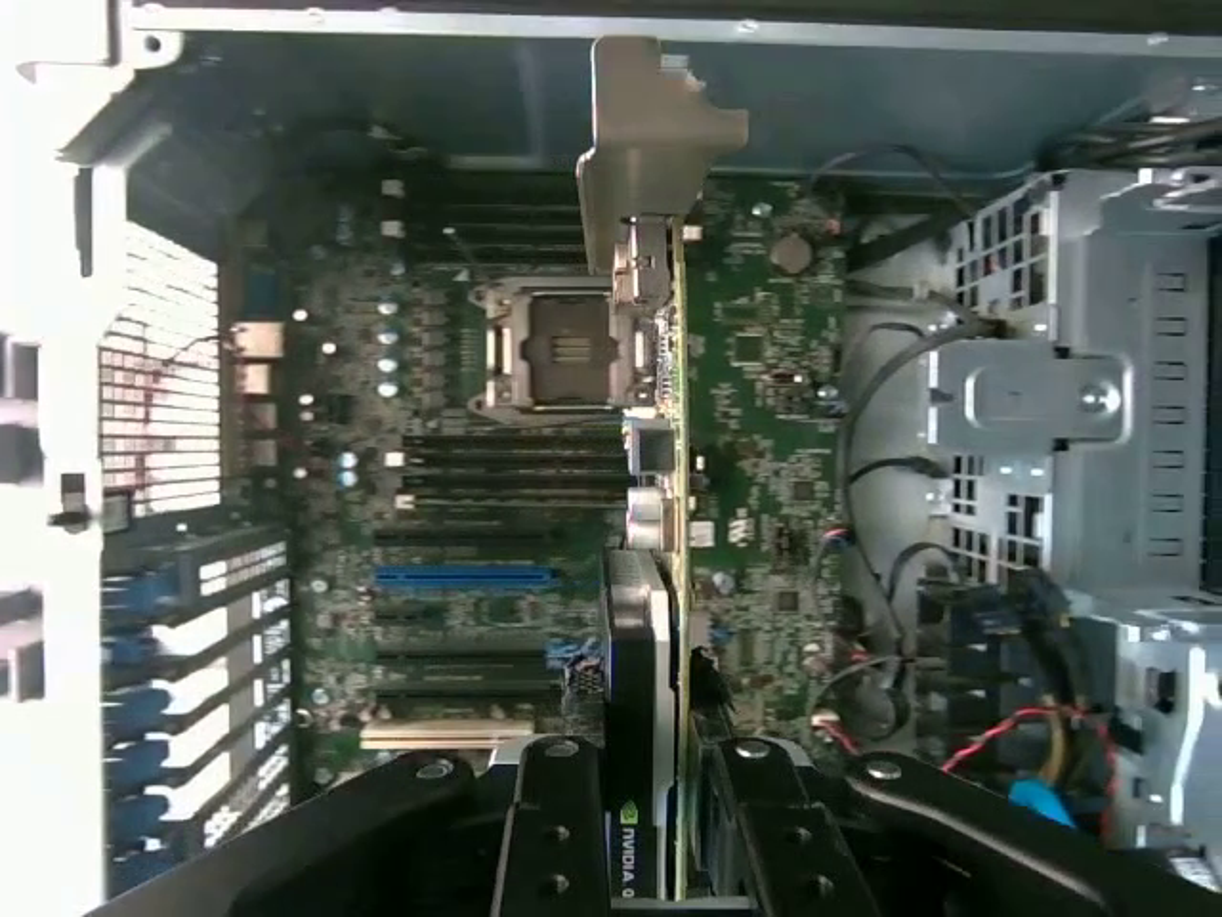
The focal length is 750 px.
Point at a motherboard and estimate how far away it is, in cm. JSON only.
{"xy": [455, 514], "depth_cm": 38.7}
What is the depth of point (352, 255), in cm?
38.3
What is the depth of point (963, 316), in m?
0.39
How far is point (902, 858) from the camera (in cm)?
9.4
